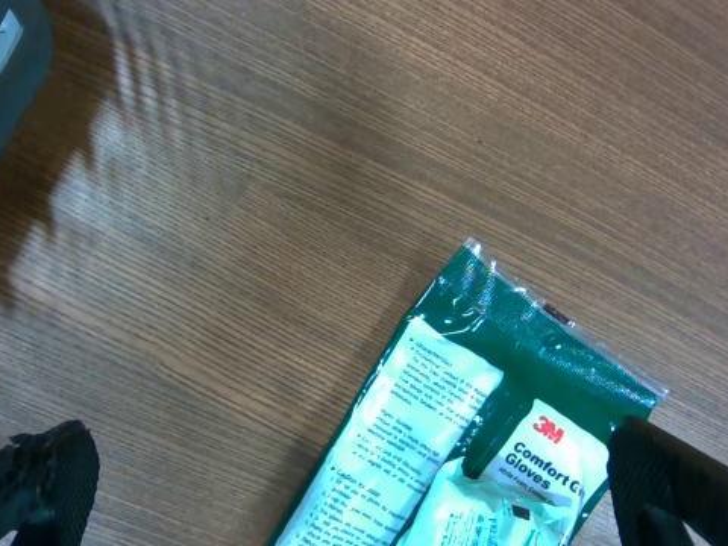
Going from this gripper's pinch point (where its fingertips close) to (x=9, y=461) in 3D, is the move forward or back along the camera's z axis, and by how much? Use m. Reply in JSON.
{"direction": "back", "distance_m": 0.024}

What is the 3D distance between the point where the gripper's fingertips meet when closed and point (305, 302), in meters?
0.14

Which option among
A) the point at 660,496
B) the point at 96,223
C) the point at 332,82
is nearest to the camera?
the point at 660,496

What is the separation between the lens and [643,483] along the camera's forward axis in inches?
3.21

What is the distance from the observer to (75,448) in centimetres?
8.3

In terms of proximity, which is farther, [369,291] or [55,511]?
[369,291]

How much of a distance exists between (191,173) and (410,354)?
13.3cm

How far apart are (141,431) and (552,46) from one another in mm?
283

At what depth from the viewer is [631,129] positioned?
0.27m

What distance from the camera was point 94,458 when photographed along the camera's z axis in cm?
9.1

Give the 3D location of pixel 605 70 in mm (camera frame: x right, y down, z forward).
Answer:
(132, -111, 269)

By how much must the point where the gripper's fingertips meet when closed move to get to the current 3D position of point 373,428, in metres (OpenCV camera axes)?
(0.007, 0.037, 0.130)

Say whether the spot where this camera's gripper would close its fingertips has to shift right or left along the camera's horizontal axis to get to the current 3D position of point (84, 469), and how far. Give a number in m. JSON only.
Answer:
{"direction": "left", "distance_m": 0.047}

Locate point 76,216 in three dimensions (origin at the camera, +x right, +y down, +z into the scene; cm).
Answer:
(-13.0, -2.6, 21.9)

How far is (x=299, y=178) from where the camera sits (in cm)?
23.8

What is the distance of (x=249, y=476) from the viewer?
0.23 meters

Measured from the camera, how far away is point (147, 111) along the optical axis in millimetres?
226

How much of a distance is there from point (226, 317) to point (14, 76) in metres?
0.13

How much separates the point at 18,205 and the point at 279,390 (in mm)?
144

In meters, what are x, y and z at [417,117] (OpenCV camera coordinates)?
(0.027, -0.079, 0.249)

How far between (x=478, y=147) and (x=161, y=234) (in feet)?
0.53

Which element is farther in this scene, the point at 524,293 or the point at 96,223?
the point at 524,293

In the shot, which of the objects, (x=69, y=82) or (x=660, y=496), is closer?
(x=660, y=496)

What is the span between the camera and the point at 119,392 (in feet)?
0.72

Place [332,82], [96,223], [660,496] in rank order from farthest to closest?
[332,82] > [96,223] > [660,496]

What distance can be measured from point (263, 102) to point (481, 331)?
15.3 cm

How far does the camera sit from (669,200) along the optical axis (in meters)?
0.27
